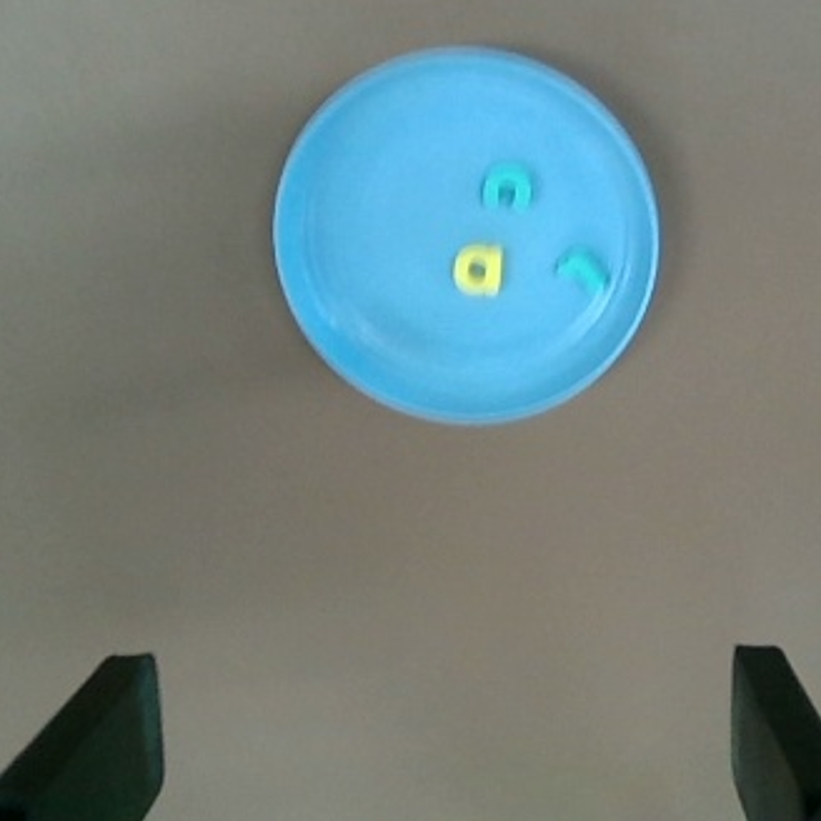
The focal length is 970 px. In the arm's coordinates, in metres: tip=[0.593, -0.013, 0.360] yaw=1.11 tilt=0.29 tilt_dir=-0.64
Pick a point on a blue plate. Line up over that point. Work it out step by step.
Blue plate: pixel (469, 231)
Spot straight below the gripper: (527, 167)
Gap right in the picture ~ -0.031 m
Gap up in the picture ~ -0.033 m
Picture right, in the arm's axes = (cos(yaw), sin(yaw)) = (cos(1.11), sin(1.11)) = (0.445, 0.896)
Picture up, in the arm's axes = (-sin(yaw), cos(yaw)) = (-0.896, 0.445)
Move = gap right * picture right + gap up * picture up = -0.031 * (0.445, 0.896) + (-0.033) * (-0.896, 0.445) = (0.016, -0.042) m
New position = tip + move = (0.593, -0.013) + (0.016, -0.042) = (0.609, -0.055) m
Length of the move = sqrt(0.016**2 + (-0.042)**2) = 0.045 m
Lined up to begin with (within 0.02 m)? 0.045 >= 0.02, so no
